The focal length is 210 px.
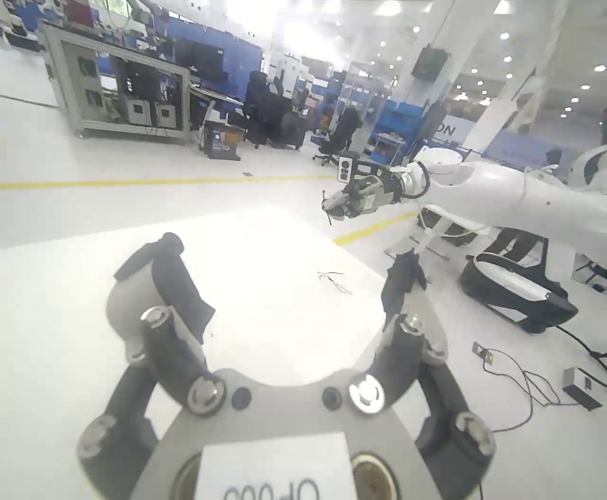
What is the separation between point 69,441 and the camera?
0.244 metres

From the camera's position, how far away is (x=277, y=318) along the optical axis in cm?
45.3

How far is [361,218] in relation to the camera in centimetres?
279.7

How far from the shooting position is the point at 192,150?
297.8 cm

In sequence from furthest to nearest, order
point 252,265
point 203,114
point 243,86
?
point 243,86 → point 203,114 → point 252,265

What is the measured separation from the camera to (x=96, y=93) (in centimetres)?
230.0

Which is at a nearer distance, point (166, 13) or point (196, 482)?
point (196, 482)

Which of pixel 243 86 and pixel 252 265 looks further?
pixel 243 86

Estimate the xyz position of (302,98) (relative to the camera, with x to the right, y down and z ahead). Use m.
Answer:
(0.226, -3.117, 4.397)

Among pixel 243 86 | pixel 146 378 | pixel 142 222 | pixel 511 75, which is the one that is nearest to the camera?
pixel 146 378

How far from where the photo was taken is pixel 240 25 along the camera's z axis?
13.212ft

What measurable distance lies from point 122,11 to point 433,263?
4480mm

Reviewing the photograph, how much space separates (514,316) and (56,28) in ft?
15.465

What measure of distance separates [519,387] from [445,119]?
20.476 ft

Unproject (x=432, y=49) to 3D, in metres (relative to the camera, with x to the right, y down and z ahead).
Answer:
(3.038, -4.312, 4.575)

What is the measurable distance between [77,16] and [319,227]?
10.875ft

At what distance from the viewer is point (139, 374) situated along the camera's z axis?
7.5 centimetres

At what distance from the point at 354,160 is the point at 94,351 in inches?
22.49

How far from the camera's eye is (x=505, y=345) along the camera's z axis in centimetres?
157.2

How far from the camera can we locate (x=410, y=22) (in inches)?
179.92

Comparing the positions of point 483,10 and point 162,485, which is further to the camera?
point 483,10

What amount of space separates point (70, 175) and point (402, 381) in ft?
8.628

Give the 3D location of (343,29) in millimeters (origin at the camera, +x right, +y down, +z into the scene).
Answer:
(1124, -4825, 4646)
